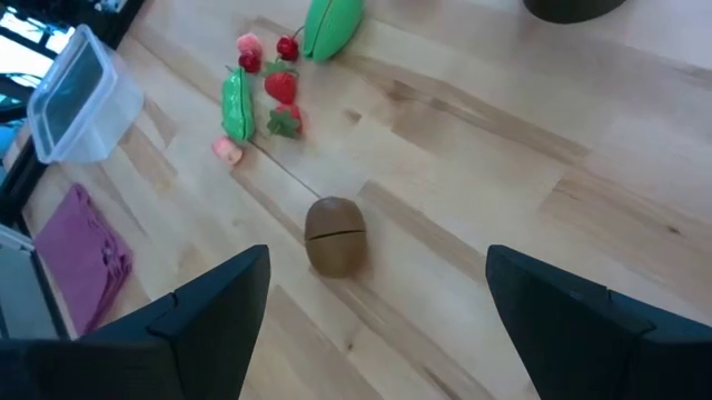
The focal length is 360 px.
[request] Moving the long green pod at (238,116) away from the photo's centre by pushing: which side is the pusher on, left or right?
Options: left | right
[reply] right
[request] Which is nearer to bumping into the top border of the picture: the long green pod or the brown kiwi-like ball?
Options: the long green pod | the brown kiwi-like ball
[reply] the long green pod
